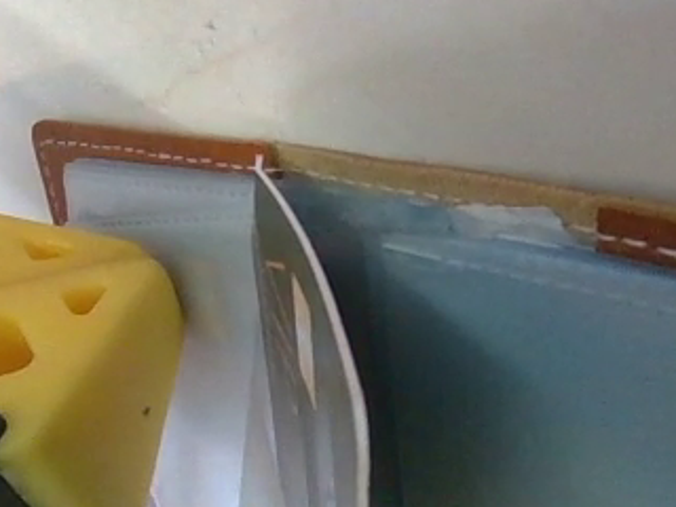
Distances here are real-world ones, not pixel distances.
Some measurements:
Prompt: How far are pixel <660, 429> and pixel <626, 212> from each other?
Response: Roughly 2.0 cm.

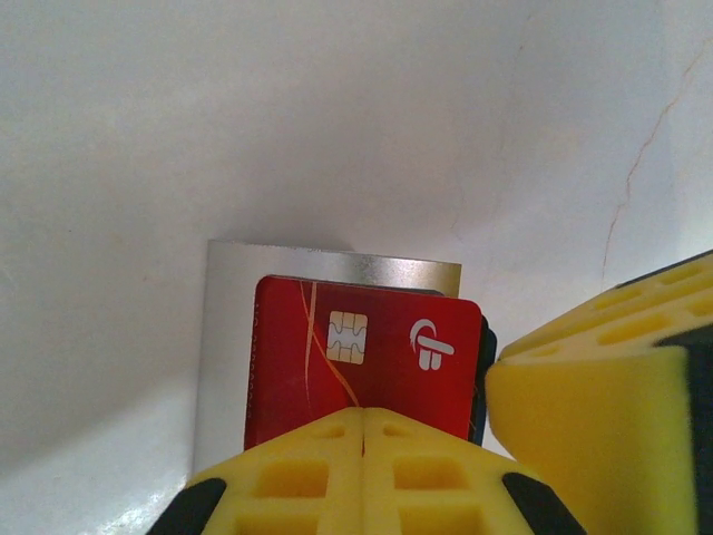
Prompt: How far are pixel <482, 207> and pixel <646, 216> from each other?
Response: Roughly 11.7 cm.

